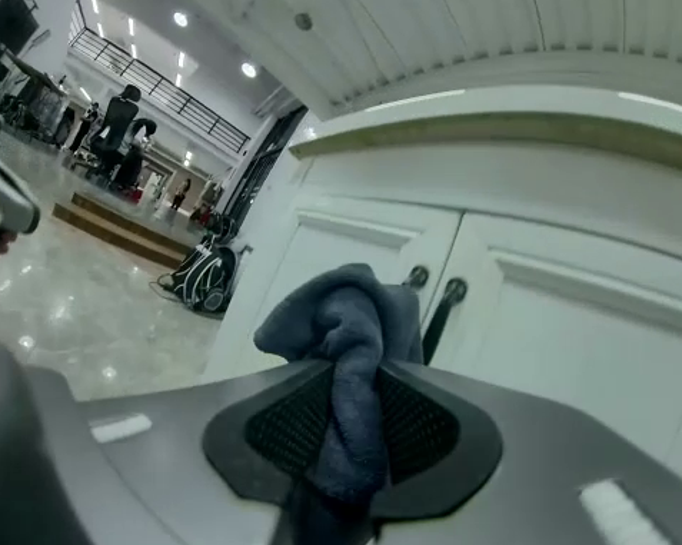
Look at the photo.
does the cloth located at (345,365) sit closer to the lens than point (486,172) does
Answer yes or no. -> yes
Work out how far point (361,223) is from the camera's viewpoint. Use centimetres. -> 24.8
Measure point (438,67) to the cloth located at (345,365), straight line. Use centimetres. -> 264.7
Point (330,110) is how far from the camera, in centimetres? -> 264.0
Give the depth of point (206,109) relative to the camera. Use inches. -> 163.1
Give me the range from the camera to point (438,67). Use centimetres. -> 146.4
